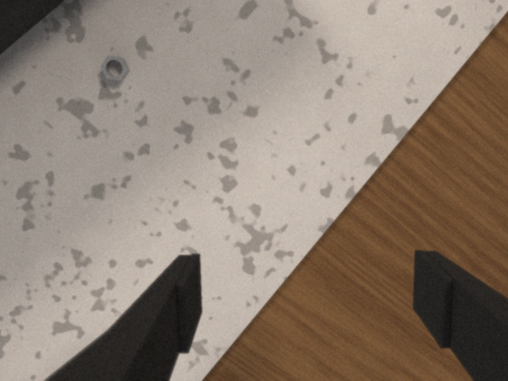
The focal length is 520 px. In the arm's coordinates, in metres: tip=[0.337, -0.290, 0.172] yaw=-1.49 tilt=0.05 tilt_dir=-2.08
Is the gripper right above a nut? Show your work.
Nut: at (106, 70)
Going straight down, the gripper lands at: (285, 209)
Gap right in the picture ≈ -0.074 m
Gap up in the picture ≈ 0.062 m
Picture right, in the arm's axes = (cos(yaw), sin(yaw)) = (cos(-1.49), sin(-1.49)) = (0.081, -0.997)
Picture up, in the arm's axes = (-sin(yaw), cos(yaw)) = (0.997, 0.081)
Move = gap right × picture right + gap up × picture up = -0.074 × (0.081, -0.997) + 0.062 × (0.997, 0.081) = (0.056, 0.079) m
Target = tip + move = (0.337, -0.290) + (0.056, 0.079) = (0.393, -0.211) m
Length of the move = √(0.056² + 0.079²) = 0.097 m
Lined up (within 0.02 m)? 0.097 ≥ 0.02, so no
